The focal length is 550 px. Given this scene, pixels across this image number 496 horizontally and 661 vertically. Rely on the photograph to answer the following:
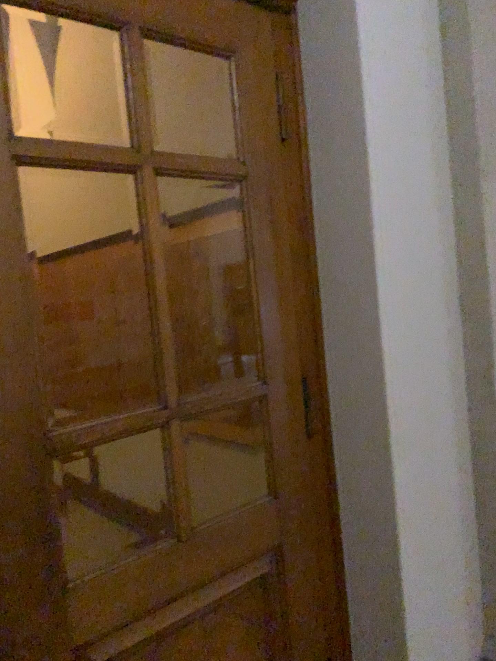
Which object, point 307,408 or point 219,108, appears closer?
point 307,408

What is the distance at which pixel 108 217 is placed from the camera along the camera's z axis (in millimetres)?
4195

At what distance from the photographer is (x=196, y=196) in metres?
3.31

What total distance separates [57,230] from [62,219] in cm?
13

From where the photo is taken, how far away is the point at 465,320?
208cm

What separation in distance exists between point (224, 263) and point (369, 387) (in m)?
1.44

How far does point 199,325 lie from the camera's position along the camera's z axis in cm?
327

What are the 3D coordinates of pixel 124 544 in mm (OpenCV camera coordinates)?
(-883, 1593, 3938)

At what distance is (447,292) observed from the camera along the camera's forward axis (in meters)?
2.05

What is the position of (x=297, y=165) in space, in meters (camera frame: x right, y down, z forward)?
(0.17, -0.55, 1.90)

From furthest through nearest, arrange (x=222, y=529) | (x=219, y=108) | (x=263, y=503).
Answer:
(x=219, y=108), (x=263, y=503), (x=222, y=529)

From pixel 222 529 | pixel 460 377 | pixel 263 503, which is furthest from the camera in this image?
pixel 460 377

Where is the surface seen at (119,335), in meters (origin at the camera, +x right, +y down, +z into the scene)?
(-0.95, 0.09, 4.09)

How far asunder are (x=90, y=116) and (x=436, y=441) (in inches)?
137

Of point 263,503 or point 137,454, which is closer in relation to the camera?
point 263,503

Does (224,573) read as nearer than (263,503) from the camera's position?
Yes

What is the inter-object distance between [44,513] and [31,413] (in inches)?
9.5

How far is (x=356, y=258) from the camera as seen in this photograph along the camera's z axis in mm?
1804

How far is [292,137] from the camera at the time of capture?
6.20 feet

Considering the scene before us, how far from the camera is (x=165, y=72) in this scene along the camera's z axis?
3305mm

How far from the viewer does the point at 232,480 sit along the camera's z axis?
3.23 metres

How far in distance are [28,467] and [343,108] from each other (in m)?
1.41

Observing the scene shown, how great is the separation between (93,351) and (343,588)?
3.00 m
